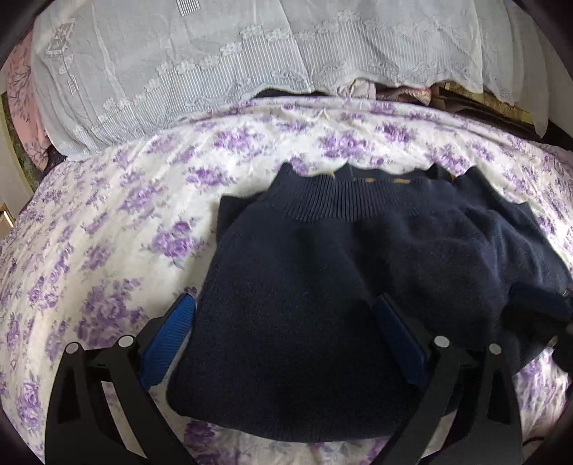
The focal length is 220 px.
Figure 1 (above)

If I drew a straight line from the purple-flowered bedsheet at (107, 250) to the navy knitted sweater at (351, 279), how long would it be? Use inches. About 8.7 inches
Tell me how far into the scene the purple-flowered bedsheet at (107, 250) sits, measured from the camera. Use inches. About 6.6 inches
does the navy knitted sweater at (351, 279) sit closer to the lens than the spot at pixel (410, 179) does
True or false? True
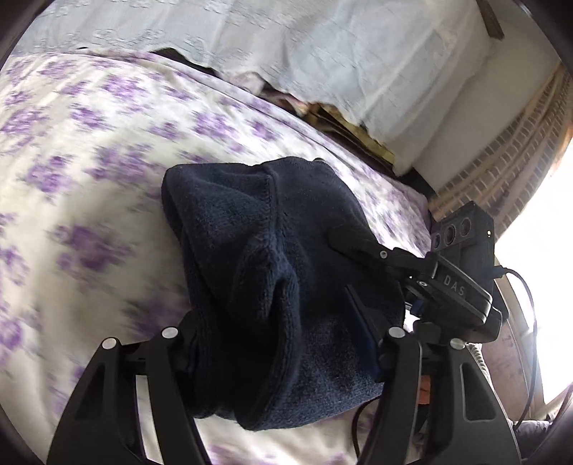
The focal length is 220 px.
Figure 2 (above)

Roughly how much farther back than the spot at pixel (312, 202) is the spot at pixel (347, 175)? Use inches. About 10.9 inches
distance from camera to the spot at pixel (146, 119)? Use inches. About 8.3 inches
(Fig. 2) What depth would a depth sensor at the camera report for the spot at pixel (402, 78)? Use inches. About 18.6 inches
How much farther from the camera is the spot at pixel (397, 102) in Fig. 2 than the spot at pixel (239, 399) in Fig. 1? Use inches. 18.4 inches
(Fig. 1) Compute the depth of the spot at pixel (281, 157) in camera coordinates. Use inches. About 10.8 inches
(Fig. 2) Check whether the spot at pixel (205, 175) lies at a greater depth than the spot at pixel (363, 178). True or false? False
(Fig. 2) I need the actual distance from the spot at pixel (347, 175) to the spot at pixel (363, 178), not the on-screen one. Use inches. About 3.0 inches
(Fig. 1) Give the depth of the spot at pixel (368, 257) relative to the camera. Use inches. About 5.2 inches
